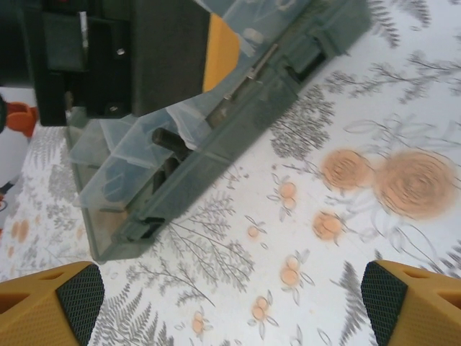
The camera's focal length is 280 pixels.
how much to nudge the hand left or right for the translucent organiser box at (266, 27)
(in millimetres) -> The arm's lateral step to align the jaws with the translucent organiser box at (266, 27) is 28 mm right.
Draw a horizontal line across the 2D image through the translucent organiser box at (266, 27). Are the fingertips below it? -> Yes.
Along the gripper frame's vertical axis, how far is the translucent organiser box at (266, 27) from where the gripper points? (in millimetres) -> In the gripper's frame, the vertical correction needed to align with the translucent organiser box at (266, 27) is 76 mm up.
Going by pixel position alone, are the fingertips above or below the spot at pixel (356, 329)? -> The fingertips appear above the spot at pixel (356, 329) in the photo.
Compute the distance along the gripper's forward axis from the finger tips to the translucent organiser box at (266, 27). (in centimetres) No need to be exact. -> In the gripper's forward direction, the gap from the tips to the translucent organiser box at (266, 27) measures 19 cm.
